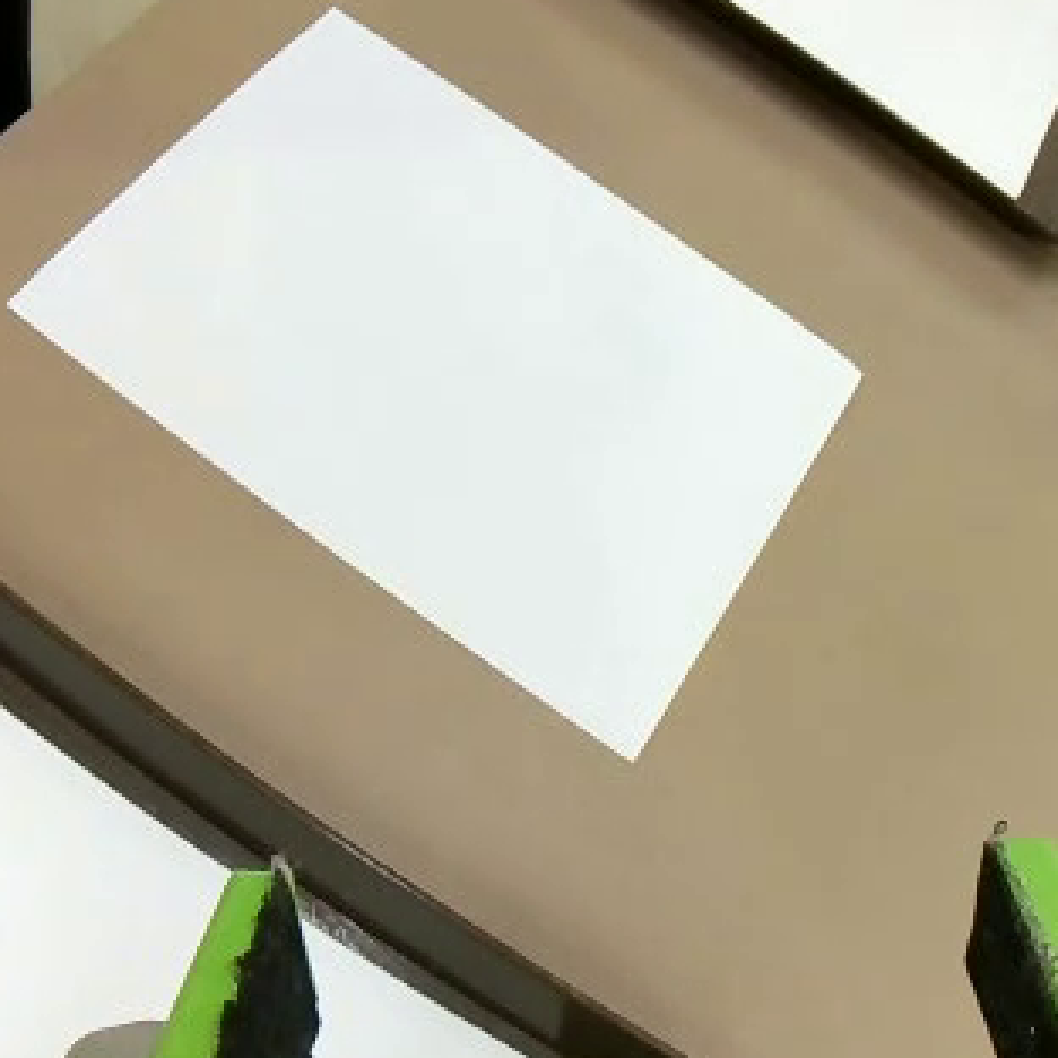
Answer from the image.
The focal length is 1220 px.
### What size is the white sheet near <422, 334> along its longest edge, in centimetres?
29.6 centimeters.

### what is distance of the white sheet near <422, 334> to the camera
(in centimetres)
48.4 centimeters.

